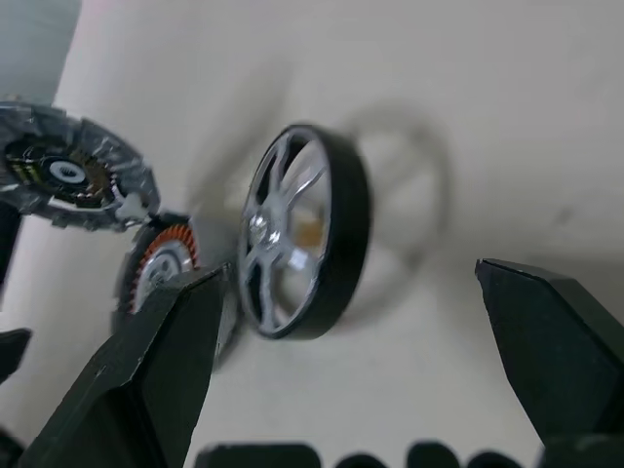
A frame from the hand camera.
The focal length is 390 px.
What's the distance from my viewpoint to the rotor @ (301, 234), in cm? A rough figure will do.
About 14 cm.
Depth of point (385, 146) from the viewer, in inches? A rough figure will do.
About 6 in.
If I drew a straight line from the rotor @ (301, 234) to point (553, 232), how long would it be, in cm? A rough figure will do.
About 8 cm.
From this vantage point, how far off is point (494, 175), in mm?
About 121 mm.
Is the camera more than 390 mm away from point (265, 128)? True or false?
False.
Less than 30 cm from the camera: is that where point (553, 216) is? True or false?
True.
